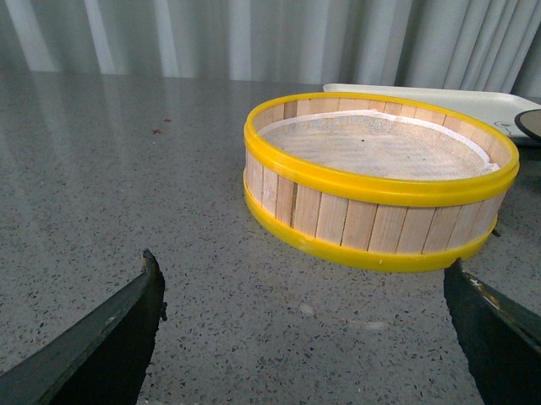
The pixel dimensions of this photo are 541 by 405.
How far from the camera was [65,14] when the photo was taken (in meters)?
0.689

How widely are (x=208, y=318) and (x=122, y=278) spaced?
0.212 ft

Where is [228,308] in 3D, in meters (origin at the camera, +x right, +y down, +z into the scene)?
(-0.024, 0.058, 0.193)

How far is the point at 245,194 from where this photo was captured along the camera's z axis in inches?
11.31

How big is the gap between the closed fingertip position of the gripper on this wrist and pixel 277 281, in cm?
11.4

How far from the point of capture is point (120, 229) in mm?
253

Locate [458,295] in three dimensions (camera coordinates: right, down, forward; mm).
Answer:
(52, 24, 92)

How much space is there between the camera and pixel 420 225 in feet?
0.679

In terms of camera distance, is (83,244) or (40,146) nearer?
(83,244)

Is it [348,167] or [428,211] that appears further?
[348,167]

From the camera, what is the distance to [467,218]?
21.3cm

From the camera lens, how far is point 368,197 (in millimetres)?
198

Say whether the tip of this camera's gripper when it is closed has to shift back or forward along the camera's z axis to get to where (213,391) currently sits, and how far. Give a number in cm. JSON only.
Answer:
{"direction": "forward", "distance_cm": 5.0}

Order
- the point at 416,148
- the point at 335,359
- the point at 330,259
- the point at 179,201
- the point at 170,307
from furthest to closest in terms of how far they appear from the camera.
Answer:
the point at 416,148 > the point at 179,201 > the point at 330,259 > the point at 170,307 > the point at 335,359

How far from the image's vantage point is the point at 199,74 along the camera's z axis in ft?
2.417

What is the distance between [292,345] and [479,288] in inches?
4.29

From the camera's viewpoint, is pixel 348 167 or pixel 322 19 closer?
pixel 348 167

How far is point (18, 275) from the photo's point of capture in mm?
209

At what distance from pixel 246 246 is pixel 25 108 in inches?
18.66

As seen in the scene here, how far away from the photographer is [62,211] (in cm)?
27.2

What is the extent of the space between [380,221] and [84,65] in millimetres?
782

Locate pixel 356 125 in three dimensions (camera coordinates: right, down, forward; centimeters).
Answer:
(9.7, -9.3, 38.1)

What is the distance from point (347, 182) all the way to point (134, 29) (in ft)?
2.275

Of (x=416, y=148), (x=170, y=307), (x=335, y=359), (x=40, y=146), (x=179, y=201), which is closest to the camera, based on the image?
(x=335, y=359)

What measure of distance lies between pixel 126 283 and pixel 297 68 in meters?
0.650

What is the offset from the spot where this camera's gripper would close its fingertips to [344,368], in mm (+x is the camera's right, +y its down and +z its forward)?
(27, 57, 62)

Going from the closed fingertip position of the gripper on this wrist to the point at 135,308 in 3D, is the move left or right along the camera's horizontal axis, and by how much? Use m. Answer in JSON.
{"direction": "left", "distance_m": 0.041}
